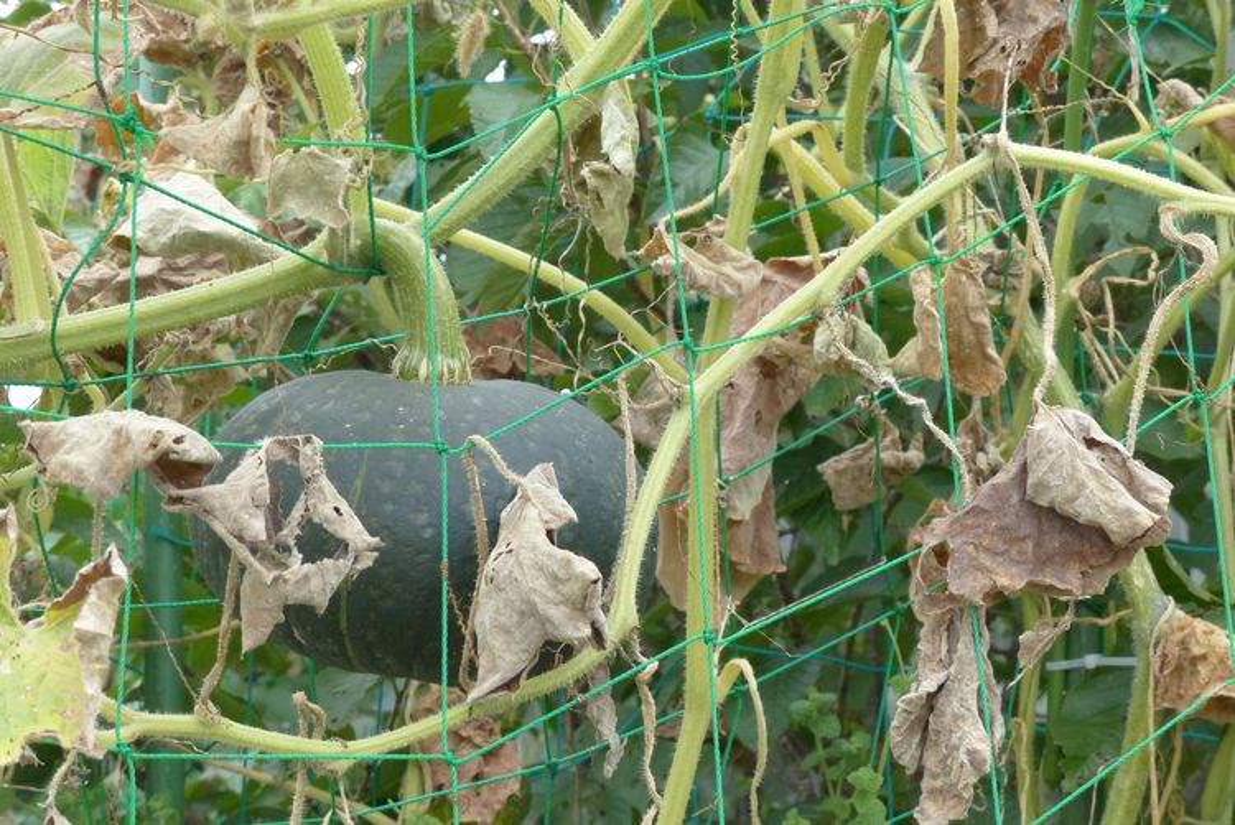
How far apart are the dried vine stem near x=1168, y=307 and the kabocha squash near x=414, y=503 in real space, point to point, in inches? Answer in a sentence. The estimated distance from the kabocha squash near x=414, y=503 to the dried vine stem near x=1168, y=307 is 11.8 inches.
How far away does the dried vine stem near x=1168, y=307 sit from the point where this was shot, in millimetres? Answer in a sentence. The dried vine stem near x=1168, y=307 is at a depth of 1047 millimetres.
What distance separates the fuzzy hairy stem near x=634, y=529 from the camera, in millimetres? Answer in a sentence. The fuzzy hairy stem near x=634, y=529 appears at a camera distance of 1031 millimetres.
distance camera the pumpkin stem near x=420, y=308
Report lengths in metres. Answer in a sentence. Relative to the camera, the pumpkin stem near x=420, y=308 sits at a depth of 1.085 metres.
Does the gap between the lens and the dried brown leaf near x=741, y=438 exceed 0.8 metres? Yep
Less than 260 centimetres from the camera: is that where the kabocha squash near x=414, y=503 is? Yep
